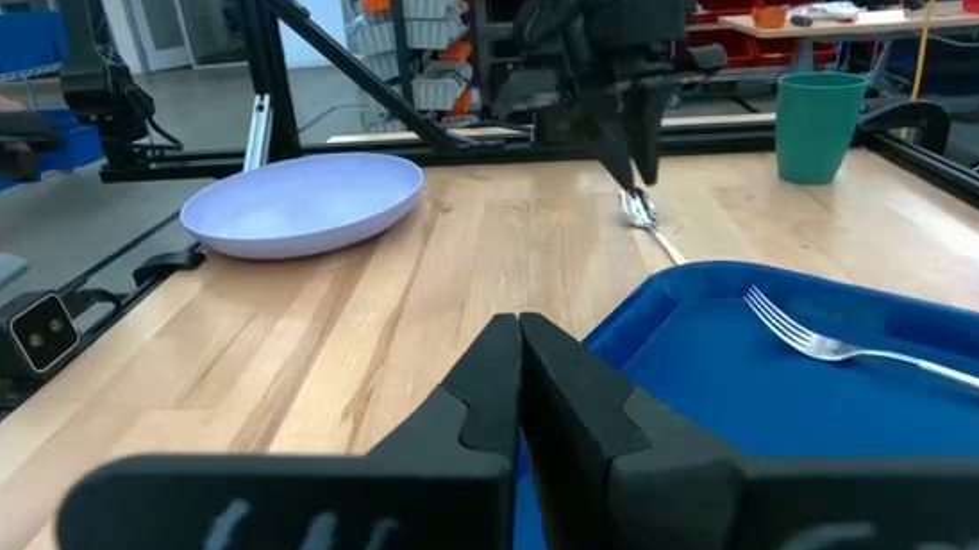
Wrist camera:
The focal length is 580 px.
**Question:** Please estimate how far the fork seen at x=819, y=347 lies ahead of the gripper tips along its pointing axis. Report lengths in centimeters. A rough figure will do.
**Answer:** roughly 19 cm

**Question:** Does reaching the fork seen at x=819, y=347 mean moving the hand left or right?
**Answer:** right

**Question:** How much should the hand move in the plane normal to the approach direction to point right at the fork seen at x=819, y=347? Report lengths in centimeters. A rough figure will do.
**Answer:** right by 20 cm; down by 12 cm

